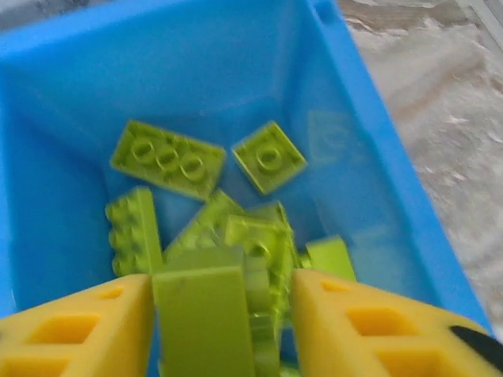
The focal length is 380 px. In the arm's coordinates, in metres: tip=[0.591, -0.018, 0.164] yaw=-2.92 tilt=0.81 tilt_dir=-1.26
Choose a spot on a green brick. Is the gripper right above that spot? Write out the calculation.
Green brick: at (202, 319)
Spot straight below the gripper: (221, 289)
Error right in the picture ≈ -0.003 m
Error up in the picture ≈ -0.006 m
Picture right, in the arm's axes = (cos(yaw), sin(yaw)) = (cos(-2.92), sin(-2.92)) = (-0.976, -0.220)
Picture up, in the arm's axes = (-sin(yaw), cos(yaw)) = (0.220, -0.976)
Move = error right * picture right + error up * picture up = -0.003 * (-0.976, -0.220) + (-0.006) * (0.220, -0.976) = (0.002, 0.007) m
Goal = tip + move = (0.591, -0.018) + (0.002, 0.007) = (0.593, -0.011) m
Length of the move = sqrt(0.002^2 + 0.007^2) = 0.007 m
Lined up (within 0.02 m)? 0.007 < 0.02, so yes
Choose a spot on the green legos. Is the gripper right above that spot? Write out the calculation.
Green legos: at (167, 158)
Spot straight below the gripper: (221, 289)
Error right in the picture ≈ -0.042 m
Error up in the picture ≈ 0.076 m
Picture right, in the arm's axes = (cos(yaw), sin(yaw)) = (cos(-2.92), sin(-2.92)) = (-0.976, -0.220)
Picture up, in the arm's axes = (-sin(yaw), cos(yaw)) = (0.220, -0.976)
Move = error right * picture right + error up * picture up = -0.042 * (-0.976, -0.220) + 0.076 * (0.220, -0.976) = (0.058, -0.065) m
Goal = tip + move = (0.591, -0.018) + (0.058, -0.065) = (0.649, -0.083) m
Length of the move = sqrt(0.058^2 + (-0.065)^2) = 0.087 m
Lined up (within 0.02 m)? 0.087 >= 0.02, so no
